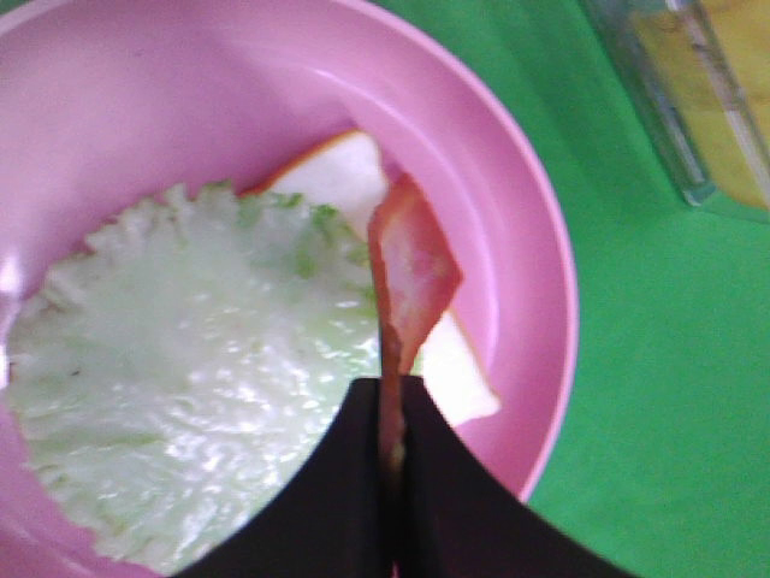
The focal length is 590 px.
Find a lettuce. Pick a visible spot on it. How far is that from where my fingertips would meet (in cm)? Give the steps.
Where the fingertips would meet: pixel (382, 418), depth ≈ 12.1 cm
Lettuce: pixel (193, 361), depth ≈ 16.6 cm
Forward = object depth − fingertip depth = 16.6 − 12.1 = 4.5 cm
Right of the fingertips ≈ -5.3 cm
Down from the fingertips ≈ -0.4 cm
Straight-line distance = √(forward² + right² + down²) = √(4.5² + (-5.3)² + (-0.4)²) = 7.0 cm
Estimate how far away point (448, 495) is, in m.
0.076
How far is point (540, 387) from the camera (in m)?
0.209
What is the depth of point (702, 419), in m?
0.272
